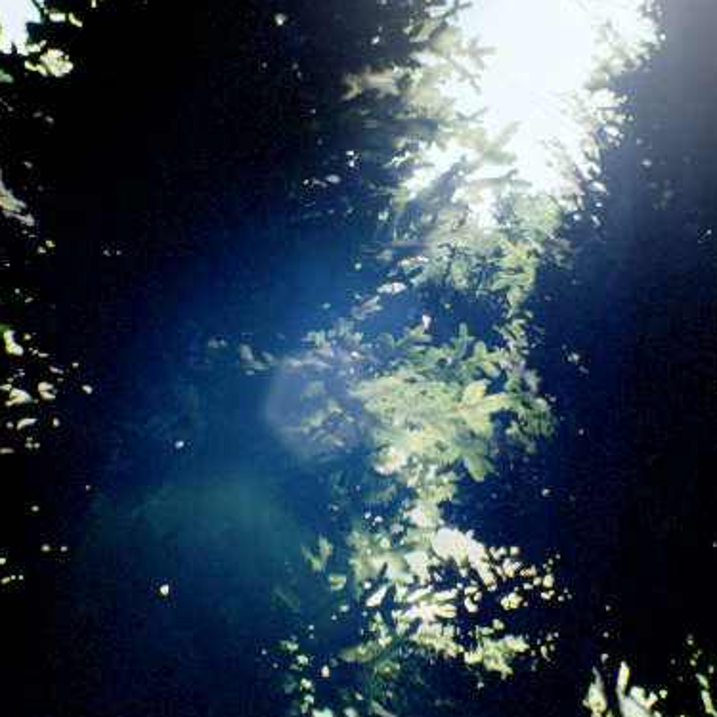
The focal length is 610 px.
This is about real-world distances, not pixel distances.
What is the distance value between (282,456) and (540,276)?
4.74 metres

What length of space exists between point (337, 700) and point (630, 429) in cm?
503

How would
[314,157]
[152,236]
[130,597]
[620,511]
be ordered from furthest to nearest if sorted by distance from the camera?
1. [620,511]
2. [130,597]
3. [152,236]
4. [314,157]

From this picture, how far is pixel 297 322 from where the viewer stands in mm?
4495

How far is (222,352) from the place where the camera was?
5.28 m

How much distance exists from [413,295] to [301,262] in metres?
63.5

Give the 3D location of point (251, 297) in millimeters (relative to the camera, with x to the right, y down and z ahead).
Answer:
(-748, -453, 4354)

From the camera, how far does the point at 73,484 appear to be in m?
4.12

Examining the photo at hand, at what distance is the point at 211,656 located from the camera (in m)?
3.78

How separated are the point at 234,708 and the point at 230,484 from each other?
3.95 ft

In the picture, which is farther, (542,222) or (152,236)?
(542,222)

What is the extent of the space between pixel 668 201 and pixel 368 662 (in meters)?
6.58

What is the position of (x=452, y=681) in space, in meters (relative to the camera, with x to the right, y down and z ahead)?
(1.07, 3.51, 7.31)

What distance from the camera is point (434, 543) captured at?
12.1 meters

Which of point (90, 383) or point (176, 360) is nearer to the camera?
point (176, 360)

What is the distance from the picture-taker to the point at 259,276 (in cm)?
399

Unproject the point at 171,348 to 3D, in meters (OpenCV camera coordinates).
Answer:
(-1.42, -0.10, 4.80)

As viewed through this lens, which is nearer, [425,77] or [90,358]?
[425,77]

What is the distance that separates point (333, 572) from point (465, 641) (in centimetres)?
287

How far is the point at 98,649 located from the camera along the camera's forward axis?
4.50 metres

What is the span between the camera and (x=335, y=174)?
15.3 feet

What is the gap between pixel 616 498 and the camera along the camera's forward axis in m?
6.23

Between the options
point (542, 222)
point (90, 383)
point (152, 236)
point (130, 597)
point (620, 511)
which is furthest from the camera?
point (542, 222)
